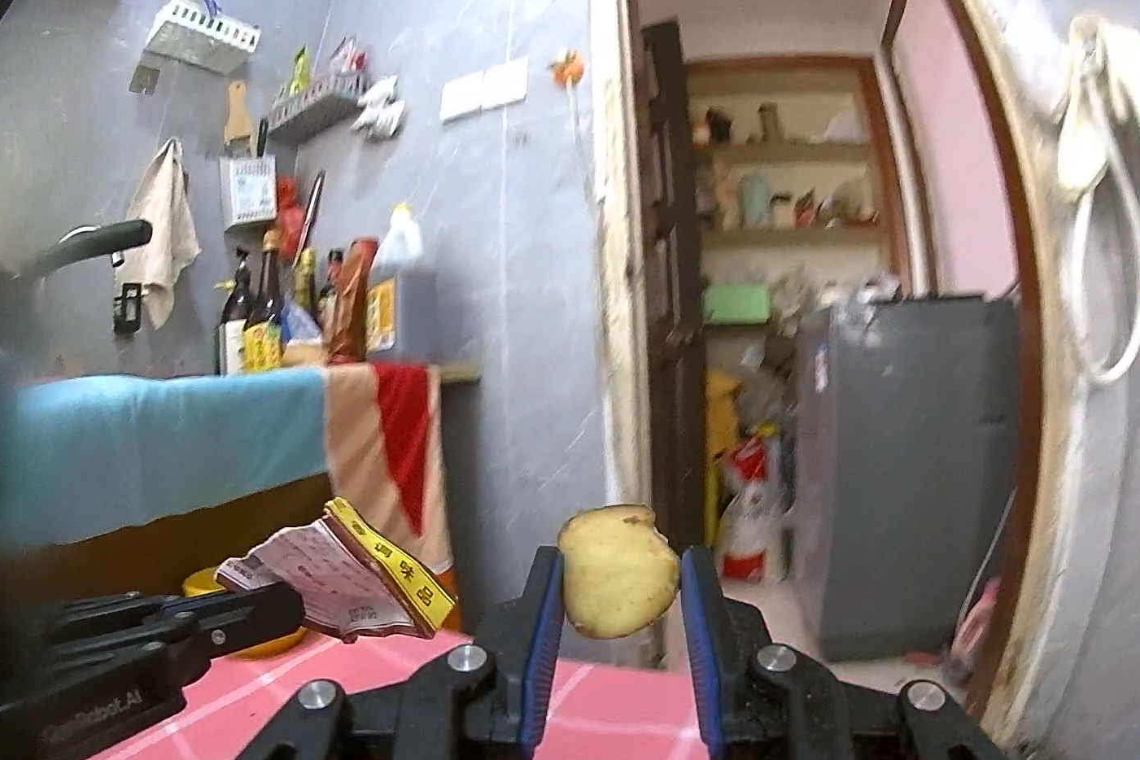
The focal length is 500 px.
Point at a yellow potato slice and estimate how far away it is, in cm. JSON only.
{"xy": [620, 570], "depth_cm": 11.1}
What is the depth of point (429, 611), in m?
0.15
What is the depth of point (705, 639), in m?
0.08
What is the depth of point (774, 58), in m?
1.54
